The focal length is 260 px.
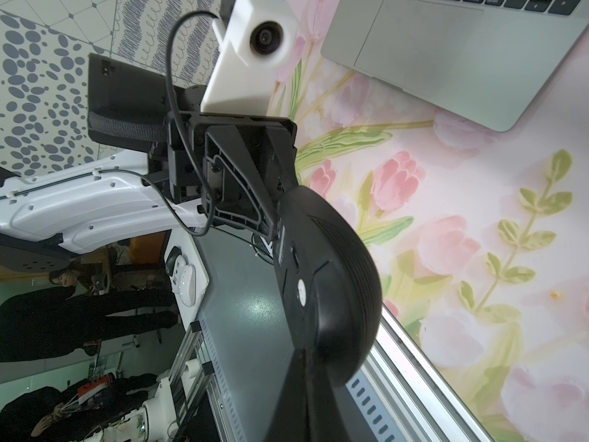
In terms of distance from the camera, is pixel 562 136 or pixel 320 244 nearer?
pixel 320 244

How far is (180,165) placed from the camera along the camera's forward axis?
0.193 meters

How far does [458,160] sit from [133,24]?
1.944ft

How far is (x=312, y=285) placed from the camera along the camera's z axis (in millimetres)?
98

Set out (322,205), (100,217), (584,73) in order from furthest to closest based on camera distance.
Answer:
1. (100,217)
2. (584,73)
3. (322,205)

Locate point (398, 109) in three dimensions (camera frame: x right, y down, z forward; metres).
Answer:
(0.135, -0.134, 0.329)

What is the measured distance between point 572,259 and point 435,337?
0.476 ft

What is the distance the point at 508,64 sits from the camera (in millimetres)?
236

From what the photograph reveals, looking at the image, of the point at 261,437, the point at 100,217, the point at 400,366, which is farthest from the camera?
the point at 261,437

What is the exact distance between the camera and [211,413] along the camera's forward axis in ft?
2.345

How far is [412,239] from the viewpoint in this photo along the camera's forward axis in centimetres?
31.4

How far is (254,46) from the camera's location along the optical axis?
0.511 ft

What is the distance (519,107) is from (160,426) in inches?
42.98

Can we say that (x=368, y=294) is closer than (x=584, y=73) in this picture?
Yes

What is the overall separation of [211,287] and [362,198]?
1.740 ft

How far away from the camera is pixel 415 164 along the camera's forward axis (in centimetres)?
31.1

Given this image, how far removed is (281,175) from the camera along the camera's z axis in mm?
180

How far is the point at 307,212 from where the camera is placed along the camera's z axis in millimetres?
119

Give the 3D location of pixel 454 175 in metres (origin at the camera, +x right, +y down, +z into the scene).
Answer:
(0.176, -0.047, 0.279)

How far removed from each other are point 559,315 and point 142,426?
3.482 ft

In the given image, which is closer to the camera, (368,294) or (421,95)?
(368,294)

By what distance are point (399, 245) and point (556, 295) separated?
0.146m

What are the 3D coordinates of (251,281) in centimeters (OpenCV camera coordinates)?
(-9.5, 12.5, 58.6)
